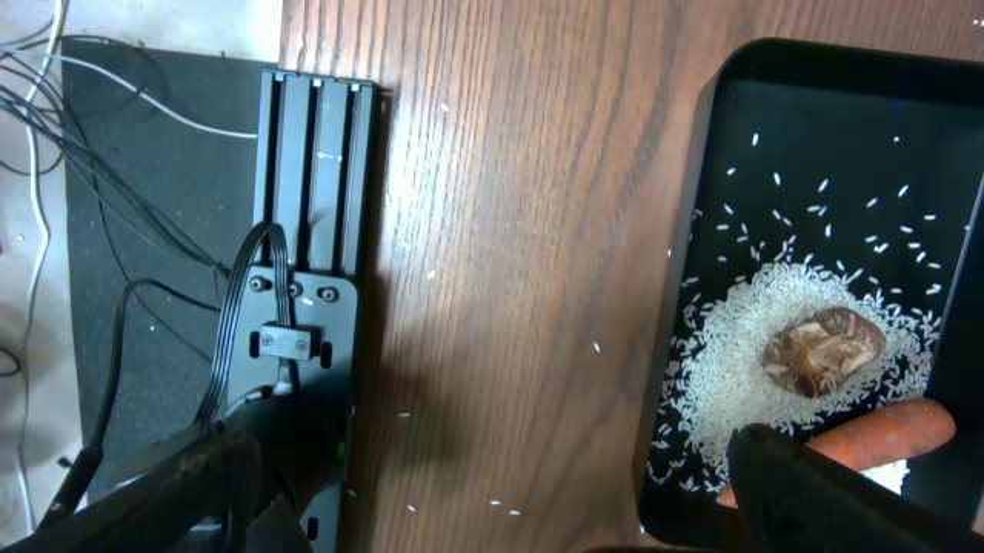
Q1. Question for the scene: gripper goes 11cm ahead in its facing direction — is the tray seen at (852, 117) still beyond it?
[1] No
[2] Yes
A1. 2

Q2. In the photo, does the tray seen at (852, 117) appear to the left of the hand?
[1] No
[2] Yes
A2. 1

